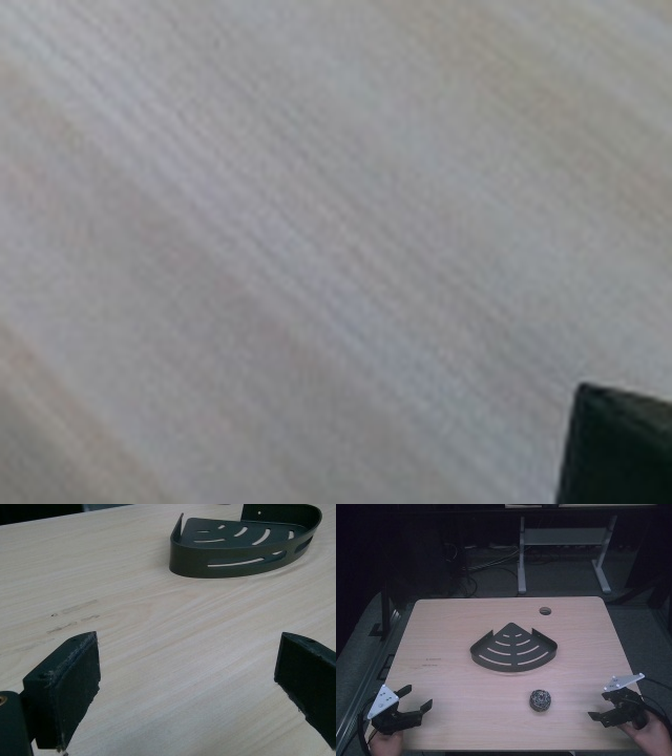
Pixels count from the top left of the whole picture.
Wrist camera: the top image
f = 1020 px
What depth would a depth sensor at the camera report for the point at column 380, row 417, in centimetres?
14.0
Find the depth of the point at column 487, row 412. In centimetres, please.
14.3
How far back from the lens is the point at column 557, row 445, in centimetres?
14.4
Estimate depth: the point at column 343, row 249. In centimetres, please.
14.8
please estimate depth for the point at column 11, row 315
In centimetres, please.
13.5
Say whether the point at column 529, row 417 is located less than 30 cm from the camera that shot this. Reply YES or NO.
YES.
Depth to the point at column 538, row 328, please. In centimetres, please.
14.9
